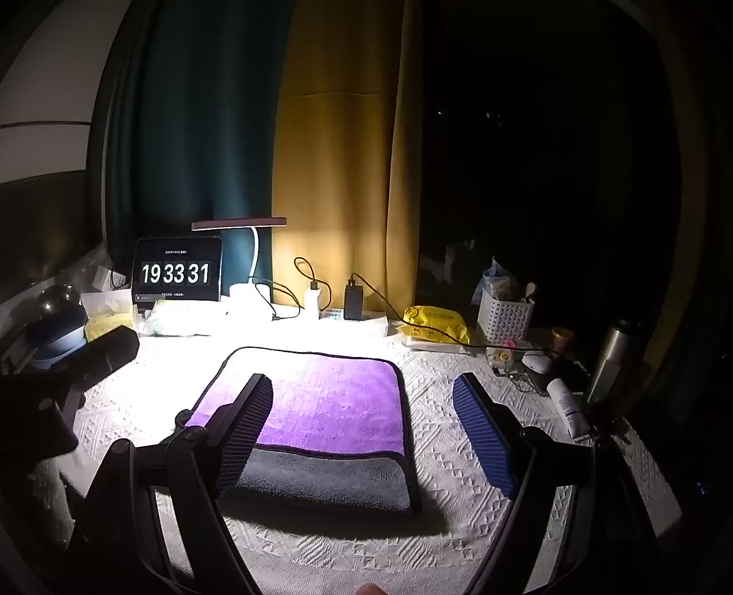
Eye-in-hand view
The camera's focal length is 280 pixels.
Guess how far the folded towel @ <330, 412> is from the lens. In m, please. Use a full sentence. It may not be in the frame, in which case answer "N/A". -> In this image, the depth of the folded towel @ <330, 412> is roughly 0.364 meters.
